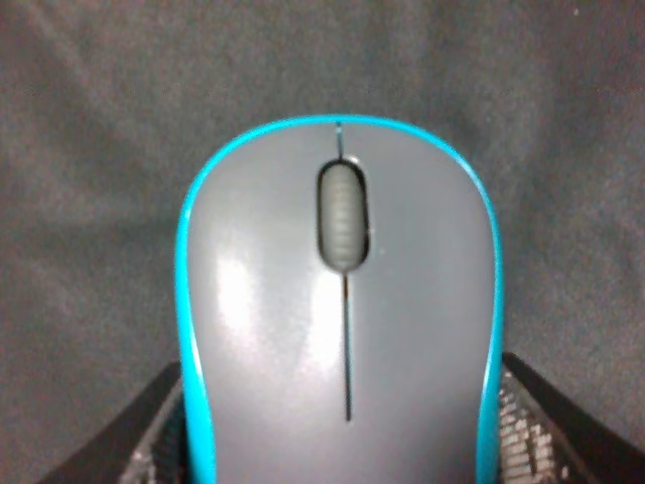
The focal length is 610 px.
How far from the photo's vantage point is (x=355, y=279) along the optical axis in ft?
0.32

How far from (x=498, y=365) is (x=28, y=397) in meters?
0.09

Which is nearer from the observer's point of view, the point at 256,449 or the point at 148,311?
the point at 256,449

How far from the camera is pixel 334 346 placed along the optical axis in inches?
3.77

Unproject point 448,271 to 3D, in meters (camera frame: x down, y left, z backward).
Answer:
(0.004, -0.021, -0.101)

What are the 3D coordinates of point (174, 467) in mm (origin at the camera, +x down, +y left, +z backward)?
(36, 24, -100)

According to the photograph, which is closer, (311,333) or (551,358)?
(311,333)

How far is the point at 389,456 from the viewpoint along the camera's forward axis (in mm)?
92

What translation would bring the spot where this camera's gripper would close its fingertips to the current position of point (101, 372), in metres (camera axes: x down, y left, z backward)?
(-0.006, 0.048, 0.000)

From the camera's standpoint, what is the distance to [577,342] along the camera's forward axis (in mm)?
128

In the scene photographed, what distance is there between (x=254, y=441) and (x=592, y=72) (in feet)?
0.34

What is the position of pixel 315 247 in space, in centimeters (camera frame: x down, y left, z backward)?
(0.0, 0.1, -10.0)

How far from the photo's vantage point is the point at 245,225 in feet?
0.33

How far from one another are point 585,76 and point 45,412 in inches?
5.15

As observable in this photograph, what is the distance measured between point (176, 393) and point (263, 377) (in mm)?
17

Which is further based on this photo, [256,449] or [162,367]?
[162,367]

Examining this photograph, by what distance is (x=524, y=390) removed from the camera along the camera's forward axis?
0.10m

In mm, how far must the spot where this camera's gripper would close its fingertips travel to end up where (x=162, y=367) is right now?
37

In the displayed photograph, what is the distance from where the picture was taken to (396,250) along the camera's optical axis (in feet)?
0.33

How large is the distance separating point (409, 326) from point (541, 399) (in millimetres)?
25

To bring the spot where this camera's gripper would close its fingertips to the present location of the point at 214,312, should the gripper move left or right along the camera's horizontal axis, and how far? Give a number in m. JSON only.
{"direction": "left", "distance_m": 0.022}

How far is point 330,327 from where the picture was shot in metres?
0.10

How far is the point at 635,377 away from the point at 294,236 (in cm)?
8.1

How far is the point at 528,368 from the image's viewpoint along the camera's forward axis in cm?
11.2
